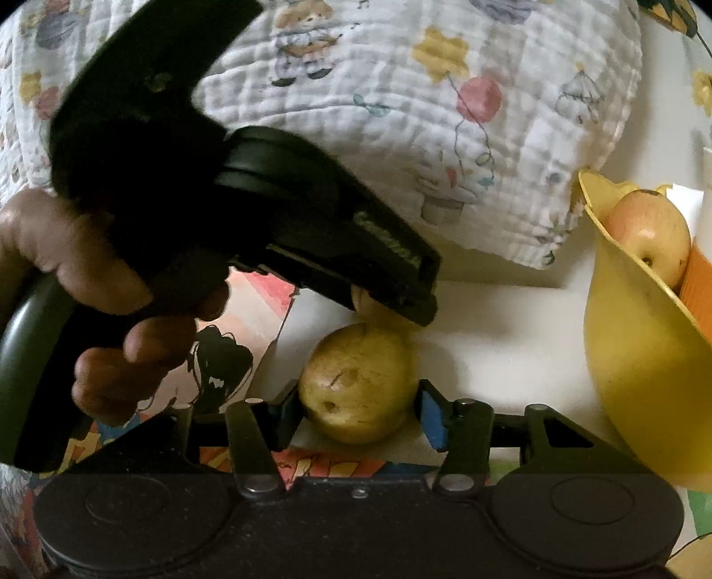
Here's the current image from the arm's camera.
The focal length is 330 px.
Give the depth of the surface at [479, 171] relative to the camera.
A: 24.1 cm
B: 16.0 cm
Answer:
B: 16.0 cm
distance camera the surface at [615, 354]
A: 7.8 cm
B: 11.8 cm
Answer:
B: 11.8 cm
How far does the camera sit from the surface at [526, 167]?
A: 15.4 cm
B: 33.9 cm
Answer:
A: 15.4 cm
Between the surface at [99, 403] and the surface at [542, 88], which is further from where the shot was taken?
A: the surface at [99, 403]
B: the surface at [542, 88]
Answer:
B: the surface at [542, 88]
